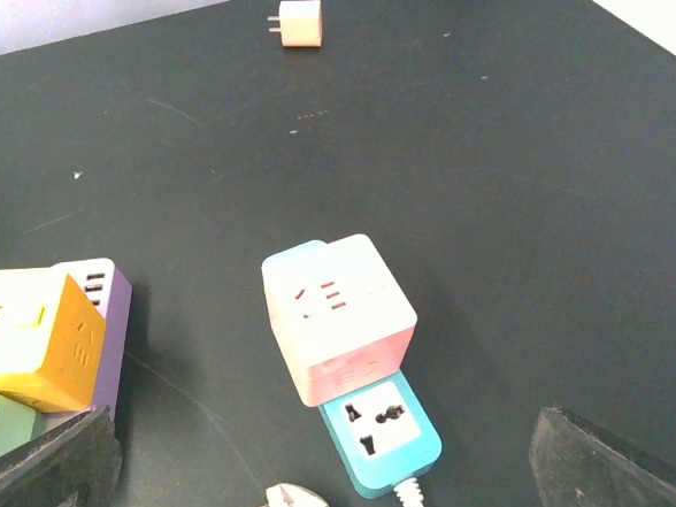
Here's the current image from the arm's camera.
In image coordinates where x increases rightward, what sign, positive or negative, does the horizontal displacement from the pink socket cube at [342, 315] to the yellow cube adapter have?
negative

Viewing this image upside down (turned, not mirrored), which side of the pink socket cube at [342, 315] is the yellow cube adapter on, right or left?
right

